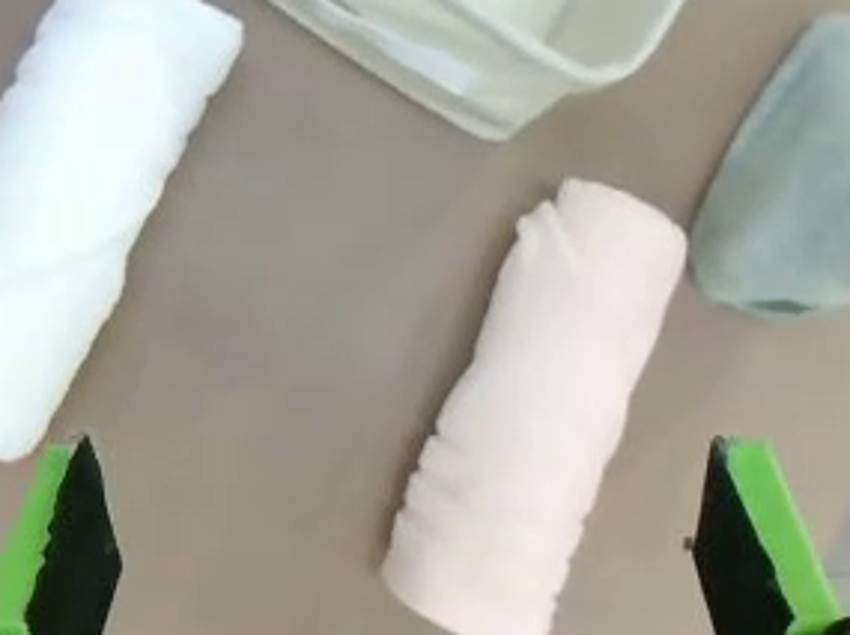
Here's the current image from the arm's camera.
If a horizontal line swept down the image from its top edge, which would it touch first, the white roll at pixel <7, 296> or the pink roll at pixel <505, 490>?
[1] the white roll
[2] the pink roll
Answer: [1]
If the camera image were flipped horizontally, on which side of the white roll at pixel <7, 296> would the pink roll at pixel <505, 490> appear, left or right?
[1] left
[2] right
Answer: [1]
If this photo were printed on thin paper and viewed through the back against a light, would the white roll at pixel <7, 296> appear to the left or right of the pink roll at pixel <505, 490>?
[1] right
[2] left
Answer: [1]
